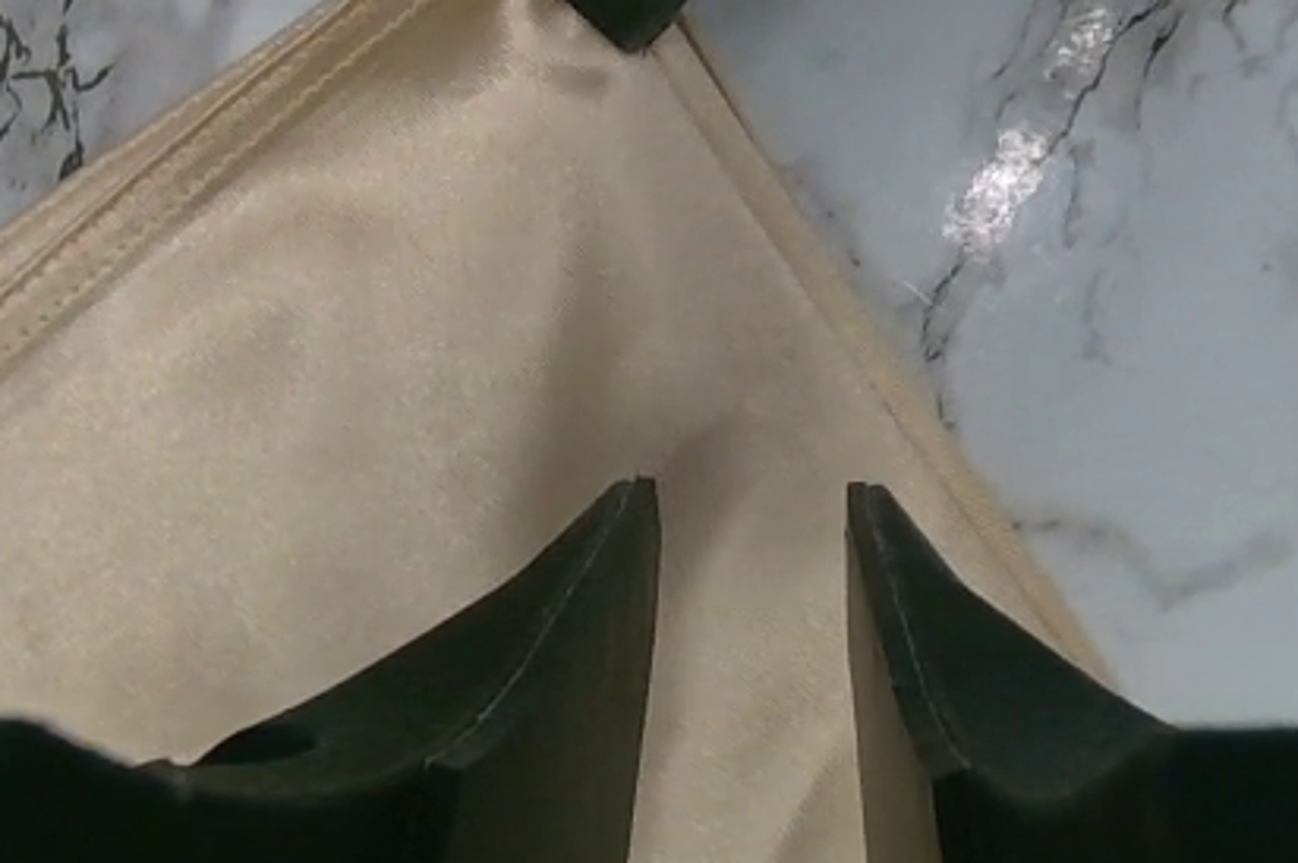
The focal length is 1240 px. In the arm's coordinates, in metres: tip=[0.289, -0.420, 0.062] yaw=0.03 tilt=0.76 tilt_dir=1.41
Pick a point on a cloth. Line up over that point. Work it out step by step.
Cloth: pixel (458, 266)
Spot straight below the gripper: (716, 453)
Offset right in the picture ~ -0.035 m
Offset up in the picture ~ 0.029 m
Picture right, in the arm's axes = (cos(yaw), sin(yaw)) = (cos(0.03), sin(0.03)) = (1.000, 0.030)
Picture up, in the arm's axes = (-sin(yaw), cos(yaw)) = (-0.030, 1.000)
Move = offset right * picture right + offset up * picture up = -0.035 * (1.000, 0.030) + 0.029 * (-0.030, 1.000) = (-0.036, 0.028) m
Target = tip + move = (0.289, -0.420) + (-0.036, 0.028) = (0.253, -0.392) m
Distance to move = sqrt((-0.036)**2 + 0.028**2) = 0.046 m
Lined up before moving (within 0.02 m)? 0.046 >= 0.02, so no
